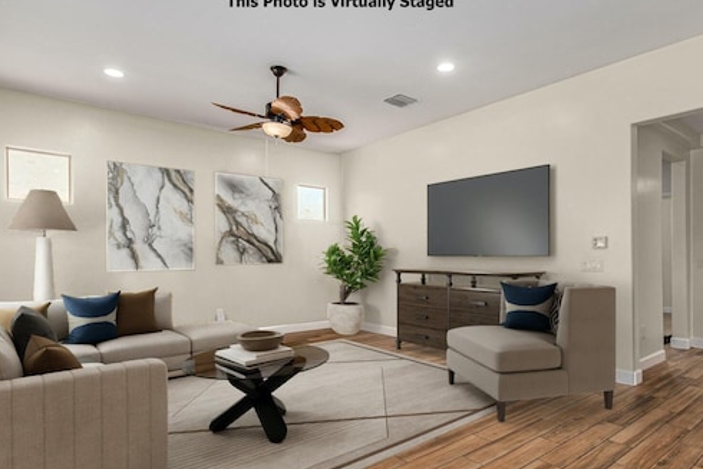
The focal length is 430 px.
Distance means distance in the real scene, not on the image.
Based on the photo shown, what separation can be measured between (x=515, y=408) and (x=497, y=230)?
2.00 metres

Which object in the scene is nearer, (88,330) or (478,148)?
(88,330)

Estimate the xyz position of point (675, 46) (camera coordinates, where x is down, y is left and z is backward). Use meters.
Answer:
(-1.47, -2.53, -3.22)

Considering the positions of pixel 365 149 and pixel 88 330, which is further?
pixel 365 149

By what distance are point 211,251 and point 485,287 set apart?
134 inches

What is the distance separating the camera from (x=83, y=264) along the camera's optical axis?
15.8 ft

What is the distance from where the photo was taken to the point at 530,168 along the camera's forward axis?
4220 mm

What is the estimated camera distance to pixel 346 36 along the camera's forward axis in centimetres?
325

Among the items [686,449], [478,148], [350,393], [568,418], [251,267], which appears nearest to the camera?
[686,449]

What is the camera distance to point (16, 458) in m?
1.69

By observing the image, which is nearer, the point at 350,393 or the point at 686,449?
the point at 686,449

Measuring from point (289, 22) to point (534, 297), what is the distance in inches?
108

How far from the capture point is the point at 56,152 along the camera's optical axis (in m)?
4.73

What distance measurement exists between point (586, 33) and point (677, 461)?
2875mm

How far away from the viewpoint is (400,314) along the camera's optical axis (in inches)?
203

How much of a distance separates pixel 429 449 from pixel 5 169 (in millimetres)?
4695

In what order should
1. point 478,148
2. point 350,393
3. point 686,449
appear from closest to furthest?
point 686,449 → point 350,393 → point 478,148

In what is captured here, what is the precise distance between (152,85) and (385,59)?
7.49ft

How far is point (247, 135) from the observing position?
596cm

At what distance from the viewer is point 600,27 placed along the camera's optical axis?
3030 millimetres

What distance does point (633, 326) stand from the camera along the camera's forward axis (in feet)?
11.4

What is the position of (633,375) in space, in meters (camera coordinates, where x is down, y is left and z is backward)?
(1.21, -2.43, -3.51)

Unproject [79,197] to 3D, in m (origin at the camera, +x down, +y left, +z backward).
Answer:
(-0.39, 2.88, -4.83)
